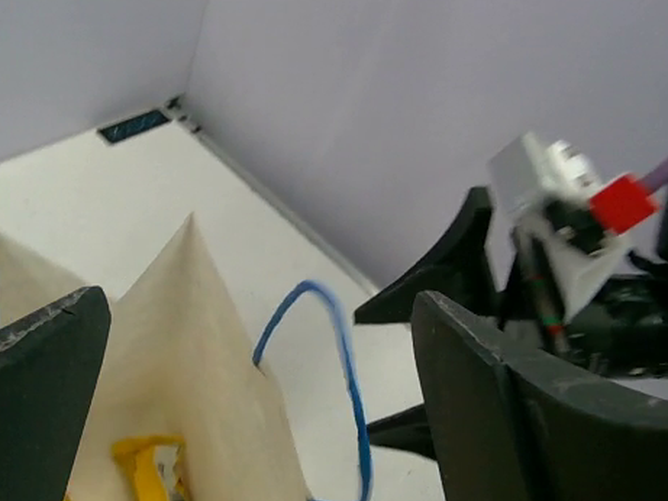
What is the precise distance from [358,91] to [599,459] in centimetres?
64.5

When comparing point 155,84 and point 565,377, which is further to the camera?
point 155,84

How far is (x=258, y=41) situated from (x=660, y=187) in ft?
1.865

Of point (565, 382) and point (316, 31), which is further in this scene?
point (316, 31)

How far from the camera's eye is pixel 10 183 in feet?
2.030

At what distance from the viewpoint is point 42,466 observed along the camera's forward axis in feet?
0.350

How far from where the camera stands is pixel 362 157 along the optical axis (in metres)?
0.714

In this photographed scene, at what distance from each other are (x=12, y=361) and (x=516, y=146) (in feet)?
0.762

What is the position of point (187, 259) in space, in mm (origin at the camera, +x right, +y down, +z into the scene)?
(-85, 5, 324)

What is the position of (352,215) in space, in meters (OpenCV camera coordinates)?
(0.024, -0.048, 0.765)

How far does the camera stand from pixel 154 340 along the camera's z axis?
0.389 m

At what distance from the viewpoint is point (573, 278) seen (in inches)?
10.32

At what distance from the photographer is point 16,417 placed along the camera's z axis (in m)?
0.096

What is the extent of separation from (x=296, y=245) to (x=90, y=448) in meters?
0.360

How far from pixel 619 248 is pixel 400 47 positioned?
433 millimetres

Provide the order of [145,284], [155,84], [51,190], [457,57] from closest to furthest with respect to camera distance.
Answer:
[145,284], [457,57], [51,190], [155,84]

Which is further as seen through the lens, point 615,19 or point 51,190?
point 51,190

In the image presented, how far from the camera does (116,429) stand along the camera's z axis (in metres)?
0.484

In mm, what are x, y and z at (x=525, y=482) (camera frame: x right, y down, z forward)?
(27, 33, 85)

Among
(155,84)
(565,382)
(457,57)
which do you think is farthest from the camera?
(155,84)

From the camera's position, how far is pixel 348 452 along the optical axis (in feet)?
1.928

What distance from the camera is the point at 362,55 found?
650 millimetres

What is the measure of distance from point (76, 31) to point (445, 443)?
2.074 feet
